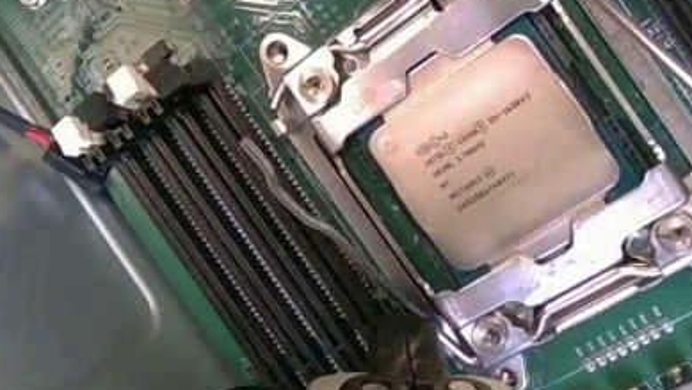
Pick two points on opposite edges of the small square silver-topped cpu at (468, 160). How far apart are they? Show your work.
Actual size: about 4.3 cm
Endpoints: (404, 204), (570, 93)
Size in the image = sqrt((570 - 404)^2 + (204 - 93)^2) = 200 px
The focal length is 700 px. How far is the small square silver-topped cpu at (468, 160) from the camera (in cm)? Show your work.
Distance = focal length * actual size / size in the image = 700 * 4.3 / 200 = 15.1 cm
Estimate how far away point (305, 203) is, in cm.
17.1
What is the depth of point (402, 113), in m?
0.153
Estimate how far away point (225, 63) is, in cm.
17.1
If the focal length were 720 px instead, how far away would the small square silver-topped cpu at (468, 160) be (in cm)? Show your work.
Distance = focal length * actual size / size in the image = 720 * 4.3 / 200 = 15.5 cm
